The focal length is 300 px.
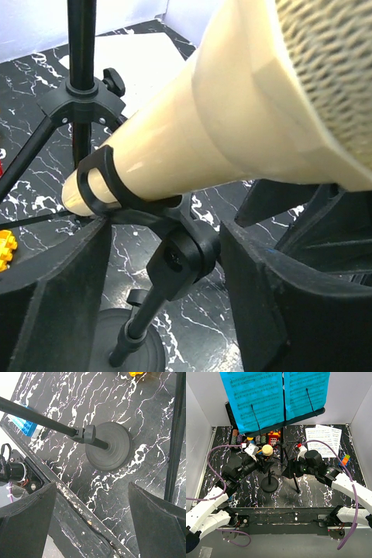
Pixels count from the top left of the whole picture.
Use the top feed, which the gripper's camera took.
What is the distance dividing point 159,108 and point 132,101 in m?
0.536

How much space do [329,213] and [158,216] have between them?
0.361 ft

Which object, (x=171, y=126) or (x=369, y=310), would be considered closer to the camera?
(x=369, y=310)

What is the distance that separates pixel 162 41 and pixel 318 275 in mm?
798

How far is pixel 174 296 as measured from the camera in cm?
14.0

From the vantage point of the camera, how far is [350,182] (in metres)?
0.071

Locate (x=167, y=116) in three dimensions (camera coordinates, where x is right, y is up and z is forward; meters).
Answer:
(-0.006, 0.023, 0.099)

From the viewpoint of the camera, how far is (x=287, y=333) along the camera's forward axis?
0.216ft

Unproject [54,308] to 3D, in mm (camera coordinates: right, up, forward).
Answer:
(-33, -31, 74)

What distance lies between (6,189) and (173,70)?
54.3 cm

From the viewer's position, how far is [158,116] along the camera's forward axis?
10.4cm

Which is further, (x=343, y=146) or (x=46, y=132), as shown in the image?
(x=46, y=132)

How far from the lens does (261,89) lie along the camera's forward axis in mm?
65

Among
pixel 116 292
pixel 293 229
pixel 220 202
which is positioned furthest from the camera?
pixel 220 202

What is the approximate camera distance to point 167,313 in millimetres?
390

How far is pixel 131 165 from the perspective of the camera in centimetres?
11.7

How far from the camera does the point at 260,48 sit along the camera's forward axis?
0.203 feet
